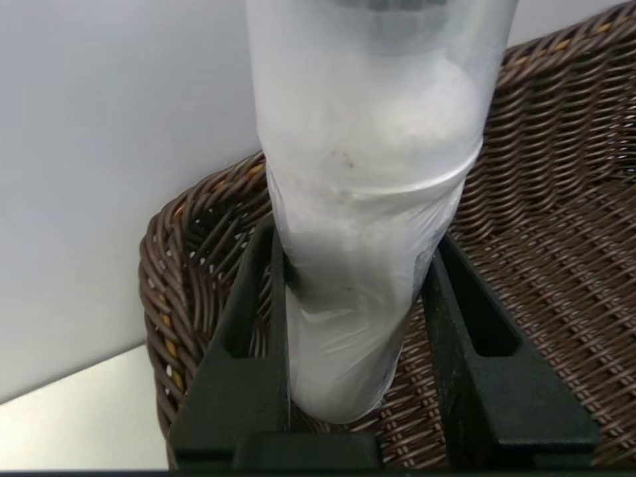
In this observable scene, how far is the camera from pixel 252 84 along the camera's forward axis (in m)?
0.16

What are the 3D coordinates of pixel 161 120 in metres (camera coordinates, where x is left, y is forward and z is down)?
(0.057, 0.156, -0.043)

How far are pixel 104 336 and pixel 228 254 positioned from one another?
11.3 cm

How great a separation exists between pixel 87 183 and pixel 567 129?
225 millimetres

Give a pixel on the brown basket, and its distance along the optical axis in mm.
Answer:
(590,265), 224 mm

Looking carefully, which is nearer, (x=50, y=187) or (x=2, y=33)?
(x=2, y=33)

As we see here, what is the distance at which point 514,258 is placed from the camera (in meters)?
0.24

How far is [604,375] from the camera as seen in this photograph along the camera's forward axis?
0.19 m

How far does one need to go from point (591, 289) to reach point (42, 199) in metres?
0.26

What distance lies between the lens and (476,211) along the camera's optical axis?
23.0 centimetres

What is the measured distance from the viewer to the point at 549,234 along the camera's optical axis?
0.787 feet

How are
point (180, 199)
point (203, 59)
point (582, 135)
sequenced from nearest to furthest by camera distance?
point (203, 59), point (180, 199), point (582, 135)

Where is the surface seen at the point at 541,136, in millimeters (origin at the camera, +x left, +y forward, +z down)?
(-111, 211, -50)

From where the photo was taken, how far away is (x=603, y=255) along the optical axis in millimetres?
226

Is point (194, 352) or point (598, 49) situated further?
point (598, 49)

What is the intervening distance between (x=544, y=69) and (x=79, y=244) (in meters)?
0.22

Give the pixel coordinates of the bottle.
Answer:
(371, 199)

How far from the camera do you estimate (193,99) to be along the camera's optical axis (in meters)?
0.15

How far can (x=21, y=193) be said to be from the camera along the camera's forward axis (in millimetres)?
157
